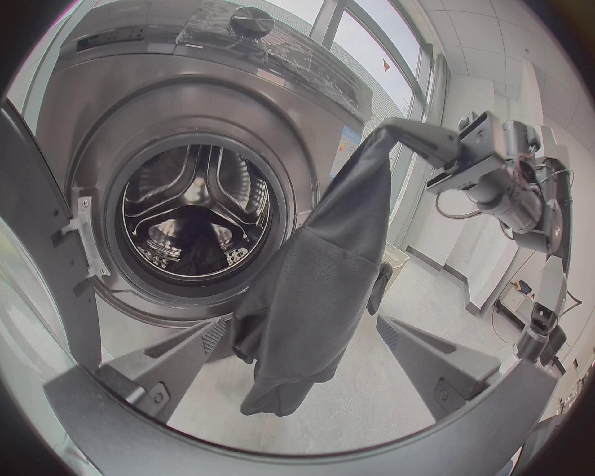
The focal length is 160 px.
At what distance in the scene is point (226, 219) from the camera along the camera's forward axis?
1.779ft

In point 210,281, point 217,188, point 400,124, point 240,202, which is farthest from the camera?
point 240,202

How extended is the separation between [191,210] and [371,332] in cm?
92.0

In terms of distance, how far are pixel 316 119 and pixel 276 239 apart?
239 mm

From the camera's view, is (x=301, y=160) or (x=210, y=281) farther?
(x=210, y=281)

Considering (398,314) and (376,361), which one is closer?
(376,361)

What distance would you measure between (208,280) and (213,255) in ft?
0.310

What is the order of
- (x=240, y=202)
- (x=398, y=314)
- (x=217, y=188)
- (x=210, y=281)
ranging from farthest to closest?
(x=398, y=314), (x=240, y=202), (x=217, y=188), (x=210, y=281)

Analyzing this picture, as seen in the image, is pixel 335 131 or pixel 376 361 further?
pixel 376 361

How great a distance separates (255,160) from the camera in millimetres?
224

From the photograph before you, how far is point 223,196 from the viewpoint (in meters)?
0.489

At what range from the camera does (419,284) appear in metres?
1.260

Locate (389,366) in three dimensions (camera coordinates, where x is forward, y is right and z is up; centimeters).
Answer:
(51.4, 39.5, -55.7)

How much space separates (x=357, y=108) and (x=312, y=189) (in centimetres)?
19.3

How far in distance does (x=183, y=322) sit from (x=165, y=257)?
0.261m

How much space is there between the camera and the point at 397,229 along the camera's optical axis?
72.61 inches

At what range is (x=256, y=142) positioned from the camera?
21.6 centimetres

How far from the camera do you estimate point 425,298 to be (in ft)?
3.492

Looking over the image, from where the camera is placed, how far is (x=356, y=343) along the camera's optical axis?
60.6 cm

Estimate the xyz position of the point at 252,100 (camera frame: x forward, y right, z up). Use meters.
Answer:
(0.177, -0.063, 0.189)

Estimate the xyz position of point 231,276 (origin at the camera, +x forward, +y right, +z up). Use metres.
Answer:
(0.364, -0.157, -0.096)

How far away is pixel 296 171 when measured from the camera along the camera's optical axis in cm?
27.7

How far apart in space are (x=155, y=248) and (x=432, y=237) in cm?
263.0
